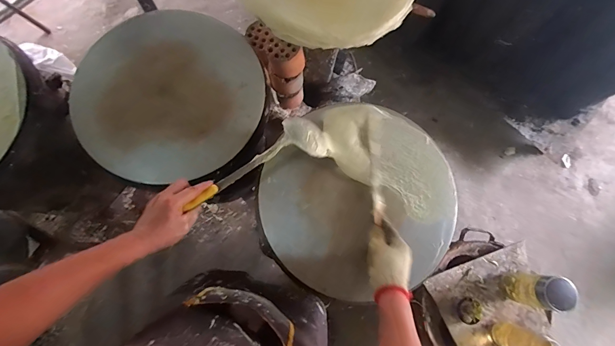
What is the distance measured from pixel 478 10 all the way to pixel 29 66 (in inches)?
53.15

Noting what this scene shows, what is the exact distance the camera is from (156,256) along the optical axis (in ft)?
4.701

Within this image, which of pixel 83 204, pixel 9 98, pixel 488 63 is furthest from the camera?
pixel 488 63

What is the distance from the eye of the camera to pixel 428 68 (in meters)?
1.447

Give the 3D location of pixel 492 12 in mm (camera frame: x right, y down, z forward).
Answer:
(666, -578, 1148)

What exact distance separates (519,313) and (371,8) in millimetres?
902

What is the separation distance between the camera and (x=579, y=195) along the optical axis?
1495mm

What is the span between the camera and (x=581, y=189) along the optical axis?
59.12 inches

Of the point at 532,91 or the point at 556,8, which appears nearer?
the point at 556,8

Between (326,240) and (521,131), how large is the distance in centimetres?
122.0

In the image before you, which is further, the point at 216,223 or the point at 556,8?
the point at 216,223

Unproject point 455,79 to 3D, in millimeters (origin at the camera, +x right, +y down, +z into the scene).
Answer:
(658, -417, 1429)

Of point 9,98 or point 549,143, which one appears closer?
point 9,98

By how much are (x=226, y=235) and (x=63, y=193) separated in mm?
642

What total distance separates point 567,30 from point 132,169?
4.636 feet

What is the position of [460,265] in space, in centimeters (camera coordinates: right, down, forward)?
(44.3, 26.8, 94.0)

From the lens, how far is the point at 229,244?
1413mm

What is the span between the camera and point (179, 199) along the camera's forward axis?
491mm

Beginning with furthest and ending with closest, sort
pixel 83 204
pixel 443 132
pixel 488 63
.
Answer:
pixel 443 132 > pixel 488 63 > pixel 83 204

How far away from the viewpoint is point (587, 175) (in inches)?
60.52

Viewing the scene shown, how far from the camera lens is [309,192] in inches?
25.57

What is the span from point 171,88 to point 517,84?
1370 mm

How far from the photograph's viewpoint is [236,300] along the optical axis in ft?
1.771
